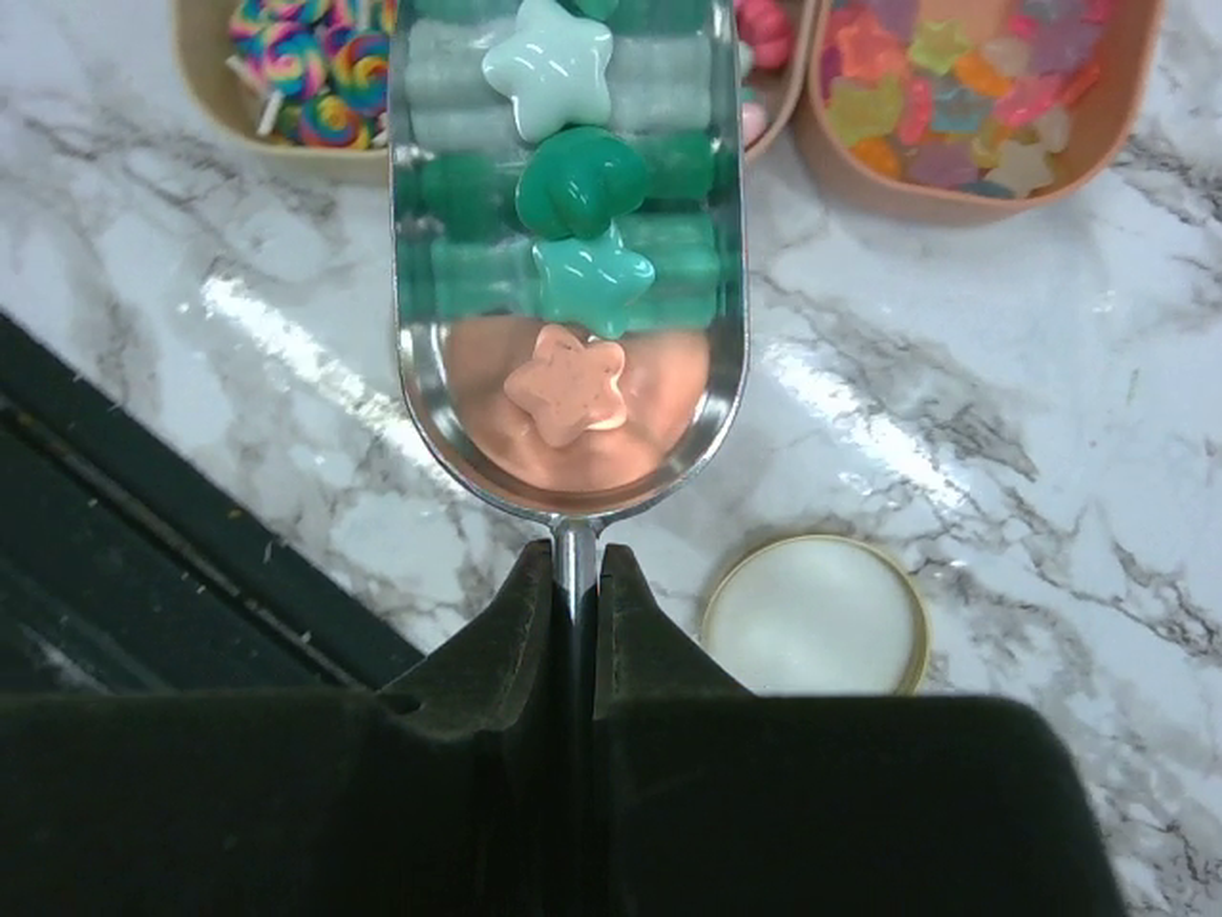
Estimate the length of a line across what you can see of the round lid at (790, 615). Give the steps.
Actual span ≈ 8.4 cm
Edge pixels: (705, 615), (925, 615)
Span in the image = 925 − 705 = 220 px
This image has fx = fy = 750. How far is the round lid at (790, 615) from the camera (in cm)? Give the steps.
Distance from the camera = focal length × actual span / span in the image = 750 × 8.4 / 220 = 28.6 cm
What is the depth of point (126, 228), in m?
0.291
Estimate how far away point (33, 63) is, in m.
0.286
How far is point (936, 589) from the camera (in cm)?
29.0
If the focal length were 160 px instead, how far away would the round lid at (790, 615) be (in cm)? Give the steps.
Distance from the camera = focal length × actual span / span in the image = 160 × 8.4 / 220 = 6.1 cm
